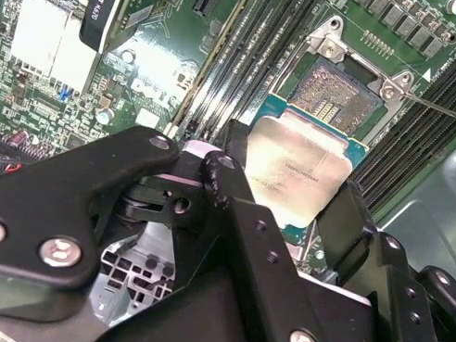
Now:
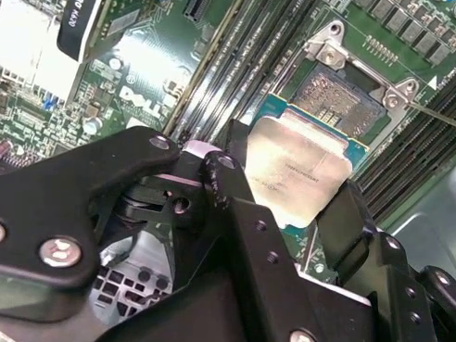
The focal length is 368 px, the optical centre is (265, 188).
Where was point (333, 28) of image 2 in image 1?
[332, 23]
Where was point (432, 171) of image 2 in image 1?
[427, 160]
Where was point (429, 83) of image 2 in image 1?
[423, 76]
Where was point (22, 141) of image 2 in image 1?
[37, 131]
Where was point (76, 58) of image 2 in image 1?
[96, 49]
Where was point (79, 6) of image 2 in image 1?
[101, 0]
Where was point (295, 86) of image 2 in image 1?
[297, 78]
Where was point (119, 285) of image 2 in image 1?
[127, 272]
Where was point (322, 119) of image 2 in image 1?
[322, 110]
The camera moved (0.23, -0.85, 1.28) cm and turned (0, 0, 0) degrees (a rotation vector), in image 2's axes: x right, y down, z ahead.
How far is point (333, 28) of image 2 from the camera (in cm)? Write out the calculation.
Same point in image 1: (332, 23)
Lens distortion: small
With the camera's turn undone = (332, 23) rotated by (0, 0, 0) degrees = (332, 23)
Disparity in y = 23 - 28 = -5 px, too small to triangulate
Depth: about 19.9 cm
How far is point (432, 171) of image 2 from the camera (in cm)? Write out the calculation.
Same point in image 1: (427, 160)
Lens distortion: small
With the camera's turn undone = (427, 160) rotated by (0, 0, 0) degrees = (427, 160)
Disparity in y = 160 - 171 = -11 px
Pixels from centre = 160 - 188 = -28 px
Depth = (focal length * move down - pixels from centre * move ahead) / disparity = (368 * (-0.85) - (-28) * 1.28) / (-11) = (-312.8 - (-35.84)) / (-11) = -276.96 / (-11) = 25.2 cm
